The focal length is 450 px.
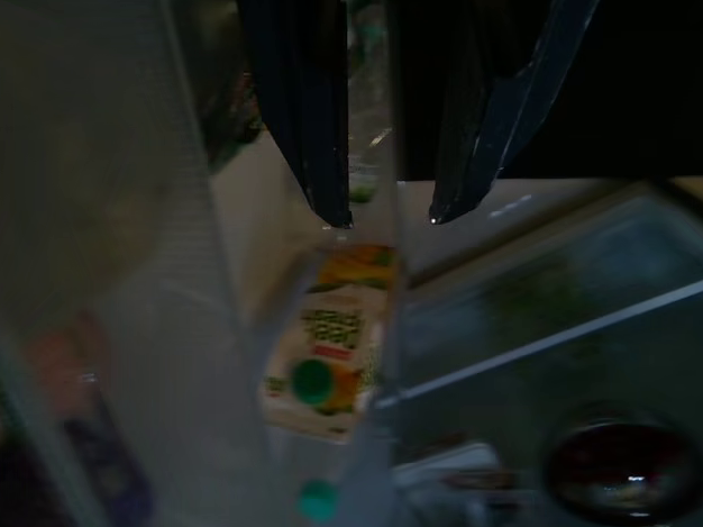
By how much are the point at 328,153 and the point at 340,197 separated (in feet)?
0.039

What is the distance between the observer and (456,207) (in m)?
0.097

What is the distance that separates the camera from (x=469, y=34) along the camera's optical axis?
0.073m

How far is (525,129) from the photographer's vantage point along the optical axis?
0.249 feet

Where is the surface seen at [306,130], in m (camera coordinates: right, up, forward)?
(-0.008, 0.023, 0.077)

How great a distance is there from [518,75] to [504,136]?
0.012 meters

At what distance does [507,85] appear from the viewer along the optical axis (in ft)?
0.223

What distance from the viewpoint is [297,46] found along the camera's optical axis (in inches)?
2.62

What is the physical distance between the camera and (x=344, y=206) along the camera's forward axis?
9.4 cm

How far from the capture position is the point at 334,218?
0.098 m

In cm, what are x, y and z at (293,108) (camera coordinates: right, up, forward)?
(-0.9, 2.5, 7.4)

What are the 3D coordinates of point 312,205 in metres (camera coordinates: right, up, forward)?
(-0.008, 0.012, 0.095)

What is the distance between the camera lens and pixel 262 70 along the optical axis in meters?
0.070

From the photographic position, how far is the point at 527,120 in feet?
0.244
